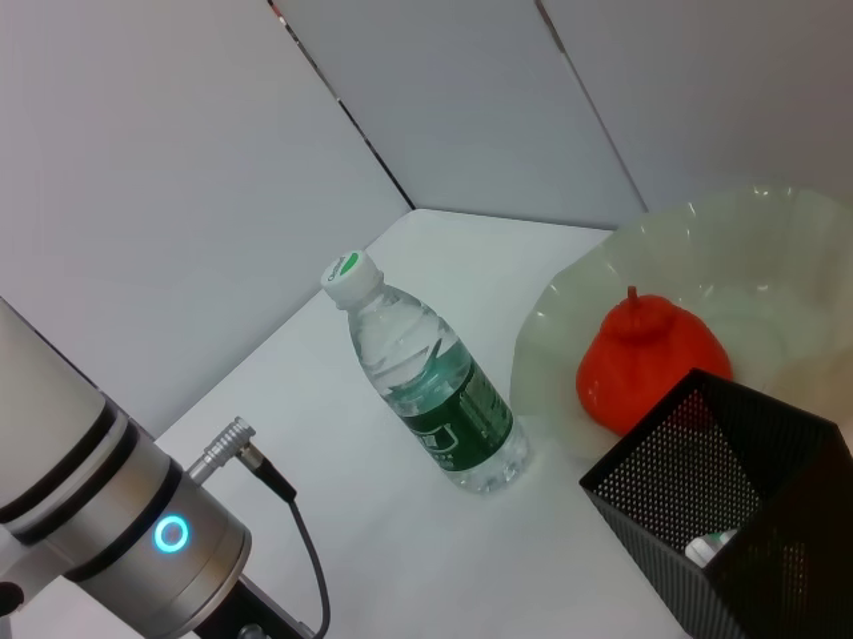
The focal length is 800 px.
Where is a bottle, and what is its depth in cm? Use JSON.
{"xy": [429, 393], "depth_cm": 47.5}
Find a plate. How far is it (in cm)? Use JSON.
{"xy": [747, 253], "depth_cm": 51.8}
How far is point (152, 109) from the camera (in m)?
0.824
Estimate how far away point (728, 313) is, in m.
0.518
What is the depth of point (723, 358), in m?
0.460
